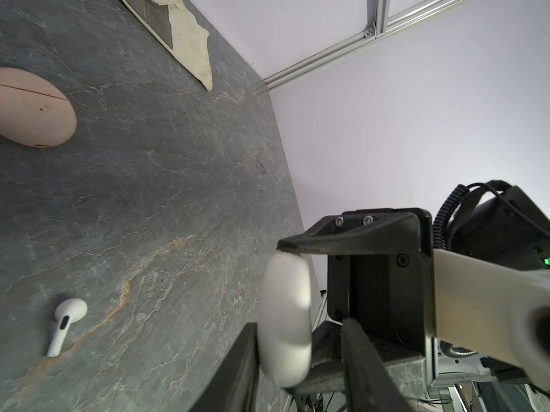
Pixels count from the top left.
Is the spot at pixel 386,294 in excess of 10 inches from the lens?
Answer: Nope
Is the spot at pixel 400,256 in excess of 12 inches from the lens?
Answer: Nope
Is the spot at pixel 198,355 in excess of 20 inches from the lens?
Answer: Nope
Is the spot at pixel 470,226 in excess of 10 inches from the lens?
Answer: Nope
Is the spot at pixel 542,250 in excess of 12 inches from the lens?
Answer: Nope
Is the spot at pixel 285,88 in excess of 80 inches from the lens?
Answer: Nope
